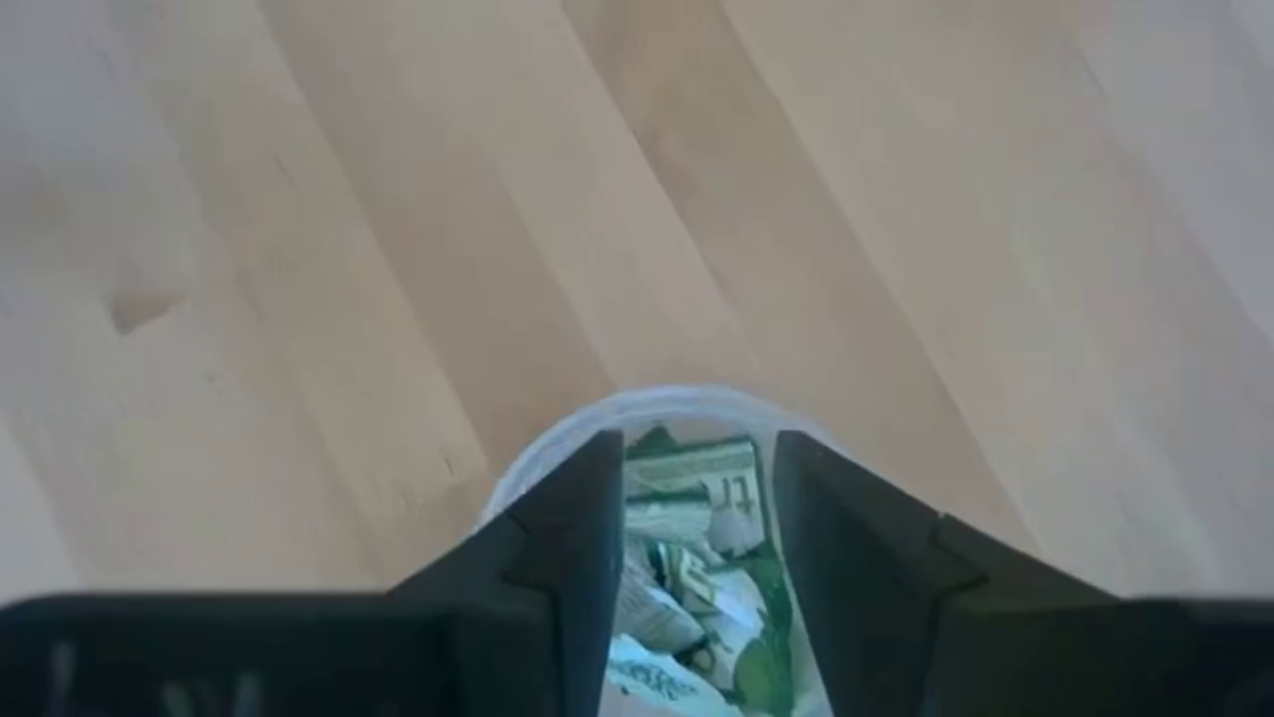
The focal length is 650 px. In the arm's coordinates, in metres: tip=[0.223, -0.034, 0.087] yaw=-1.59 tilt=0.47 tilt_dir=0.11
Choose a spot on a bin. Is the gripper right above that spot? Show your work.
Bin: at (657, 449)
Spot straight below the gripper: (690, 453)
Error right in the image ≈ -0.009 m
Error up in the image ≈ 0.001 m
Image right, in the arm's axes = (cos(yaw), sin(yaw)) = (cos(-1.59), sin(-1.59)) = (-0.019, -1.000)
Image up, in the arm's axes = (-sin(yaw), cos(yaw)) = (1.000, -0.019)
Move = error right × image right + error up × image up = -0.009 × (-0.019, -1.000) + 0.001 × (1.000, -0.019) = (0.001, 0.009) m
Target = tip + move = (0.223, -0.034) + (0.001, 0.009) = (0.224, -0.025) m
Length of the move = √(0.001² + 0.009²) = 0.009 m
Lined up (within 0.02 m)? 0.009 < 0.02, so yes
